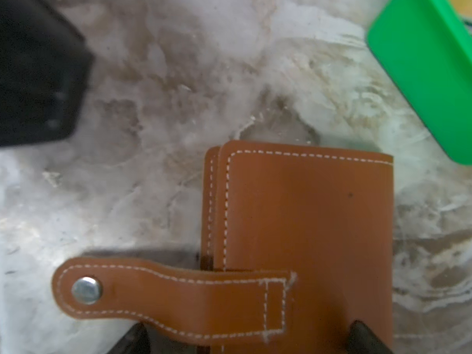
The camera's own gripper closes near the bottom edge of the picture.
How far are the pincers' tips from the small green plastic tray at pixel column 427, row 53, in inches? Just the number.
4.7
